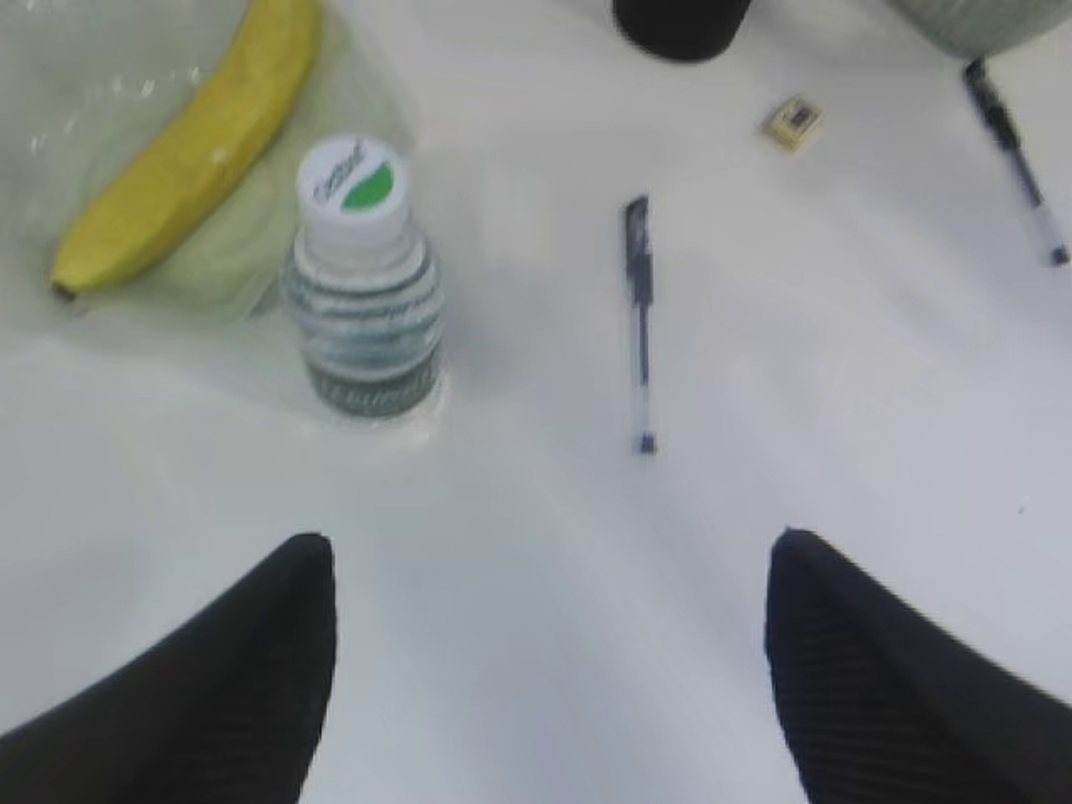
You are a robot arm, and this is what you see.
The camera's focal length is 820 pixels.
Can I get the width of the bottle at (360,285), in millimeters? 53 mm.
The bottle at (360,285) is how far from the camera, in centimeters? 27.3 cm.
